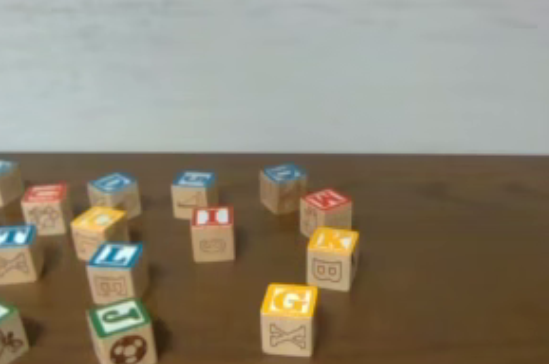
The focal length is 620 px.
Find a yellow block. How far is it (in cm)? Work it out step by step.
Location: (289, 317)
Edge pixels: (285, 356), (290, 286)
Apparent size = √((290 − 285)² + (356 − 286)²) = 70 px
Real size ≈ 4.1 cm
Depth = focal length × real size ÷ apparent size = 620 × 4.1 ÷ 70 = 36.3 cm
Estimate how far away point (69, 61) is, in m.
0.587
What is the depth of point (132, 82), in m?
0.594
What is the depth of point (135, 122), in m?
0.616
